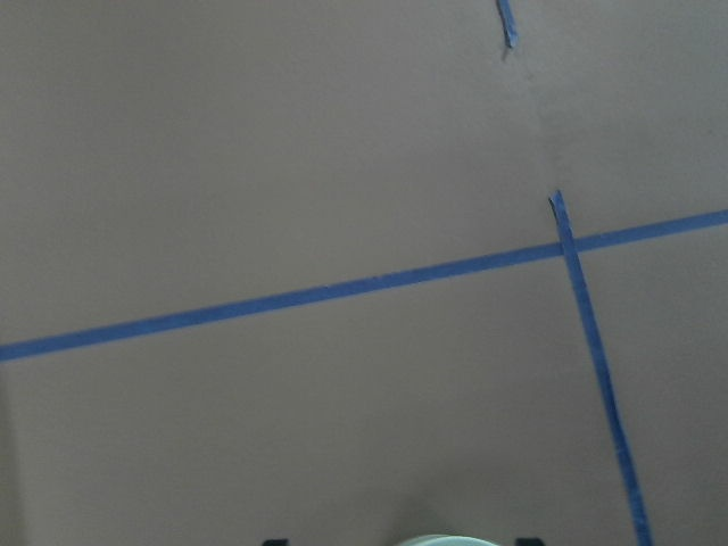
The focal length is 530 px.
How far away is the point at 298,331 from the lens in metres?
0.33

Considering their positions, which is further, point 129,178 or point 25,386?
point 129,178

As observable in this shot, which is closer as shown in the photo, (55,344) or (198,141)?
(55,344)

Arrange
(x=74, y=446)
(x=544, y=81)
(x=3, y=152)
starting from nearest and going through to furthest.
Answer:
1. (x=74, y=446)
2. (x=3, y=152)
3. (x=544, y=81)

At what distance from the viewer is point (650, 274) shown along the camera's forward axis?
1.187 ft

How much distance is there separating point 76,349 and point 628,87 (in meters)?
0.42

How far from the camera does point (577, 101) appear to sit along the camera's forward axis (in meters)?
0.38

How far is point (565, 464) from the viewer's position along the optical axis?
1.094ft

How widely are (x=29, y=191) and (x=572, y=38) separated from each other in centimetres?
39.0

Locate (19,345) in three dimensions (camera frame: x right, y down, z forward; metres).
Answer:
(-0.206, 0.041, 0.316)

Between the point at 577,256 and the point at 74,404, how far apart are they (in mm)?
332

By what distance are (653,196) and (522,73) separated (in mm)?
127

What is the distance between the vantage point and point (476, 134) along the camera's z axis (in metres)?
0.37

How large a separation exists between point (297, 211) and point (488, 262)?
5.16 inches

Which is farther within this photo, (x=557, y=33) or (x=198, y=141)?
(x=557, y=33)

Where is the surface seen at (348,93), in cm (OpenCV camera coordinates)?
(-1.1, -12.6, 36.5)

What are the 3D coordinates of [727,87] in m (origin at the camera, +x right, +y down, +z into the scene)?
(0.273, -0.142, 0.395)

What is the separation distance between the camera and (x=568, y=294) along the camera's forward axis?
13.94 inches

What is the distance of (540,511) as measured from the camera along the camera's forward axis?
327 millimetres

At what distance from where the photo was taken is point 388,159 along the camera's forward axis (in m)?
0.36

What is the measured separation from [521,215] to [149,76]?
26.8 cm

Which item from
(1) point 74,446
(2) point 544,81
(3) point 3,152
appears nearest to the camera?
(1) point 74,446

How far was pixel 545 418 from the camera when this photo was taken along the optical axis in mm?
338
